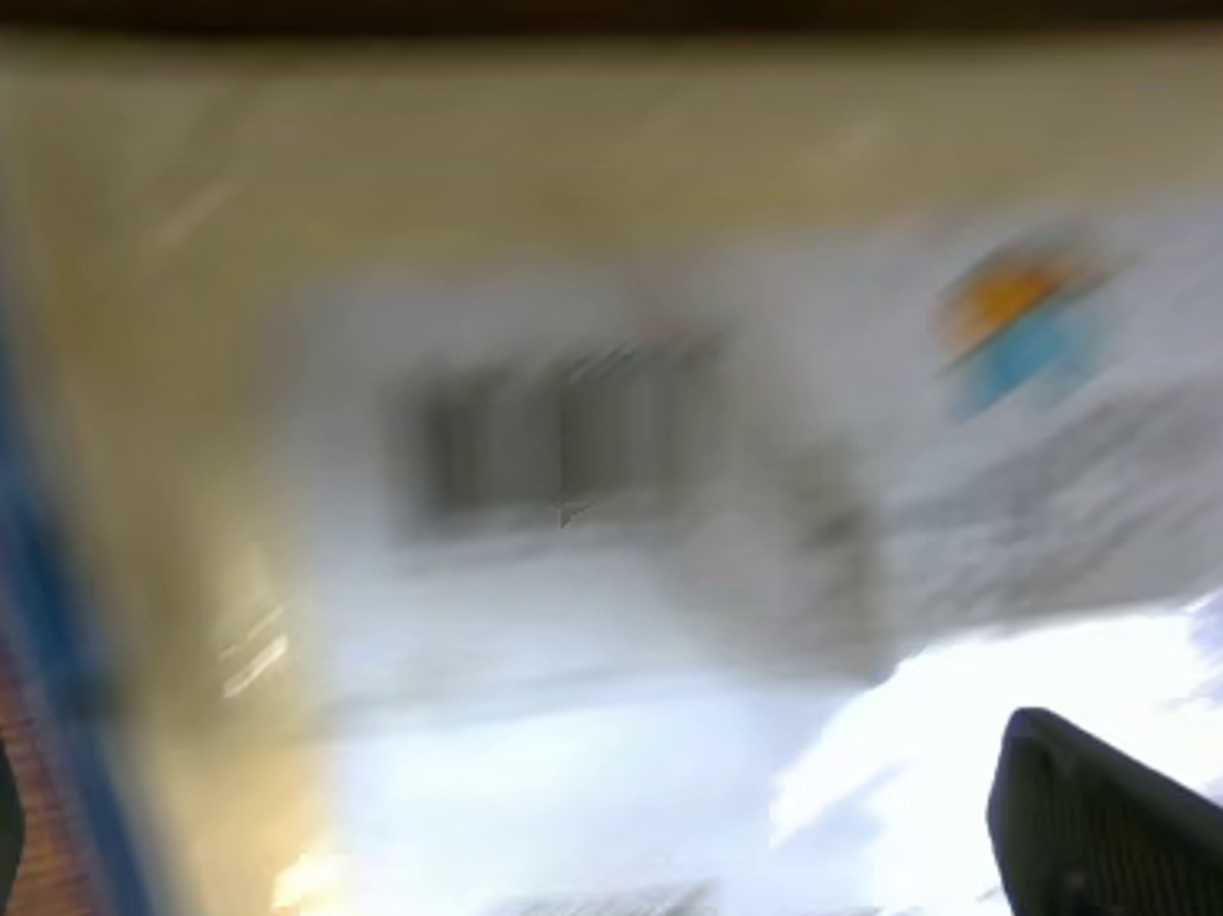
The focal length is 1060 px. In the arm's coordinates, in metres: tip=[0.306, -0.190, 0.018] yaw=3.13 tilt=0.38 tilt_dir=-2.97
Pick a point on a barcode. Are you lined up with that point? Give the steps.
Barcode: at (556, 441)
Where the gripper would land: (406, 598)
Gap right in the image: about 0.018 m
Gap up in the image: about 0.016 m
Image right, in the arm's axes = (cos(yaw), sin(yaw)) = (cos(3.13), sin(3.13)) = (-1.000, 0.012)
Image up, in the arm's axes = (-sin(yaw), cos(yaw)) = (-0.012, -1.000)
Move = gap right * image right + gap up * image up = 0.018 * (-1.000, 0.012) + 0.016 * (-0.012, -1.000) = (-0.018, -0.016) m
Target = tip + move = (0.306, -0.190) + (-0.018, -0.016) = (0.288, -0.206) m
Distance to move = sqrt((-0.018)^2 + (-0.016)^2) = 0.024 m
Lined up (within 0.02 m)? 0.024 >= 0.02, so no
